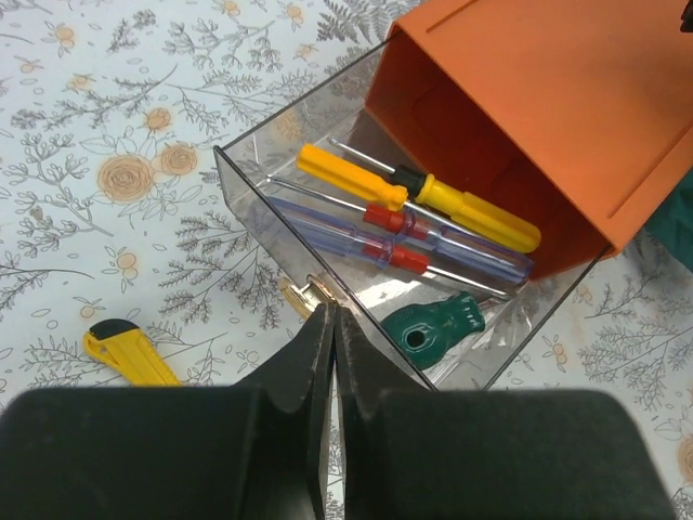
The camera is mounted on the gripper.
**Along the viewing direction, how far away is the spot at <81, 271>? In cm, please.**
Around 29.3 cm

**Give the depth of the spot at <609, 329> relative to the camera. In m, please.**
Around 0.360 m

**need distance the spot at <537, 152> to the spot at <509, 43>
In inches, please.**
Around 2.6 in

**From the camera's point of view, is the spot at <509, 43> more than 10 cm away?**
Yes

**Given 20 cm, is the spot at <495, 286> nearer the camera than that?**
No

